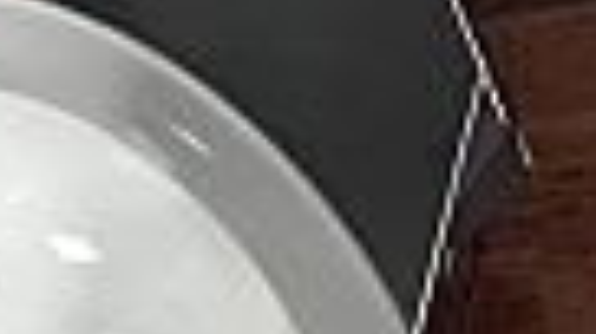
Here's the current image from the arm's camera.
The depth of pixel x=553, y=206 is 63.2 cm.
The camera is separated from pixel x=553, y=193 by 63.1 cm.
Seen from the camera, pixel x=252, y=22 lies at a depth of 42.7 cm.
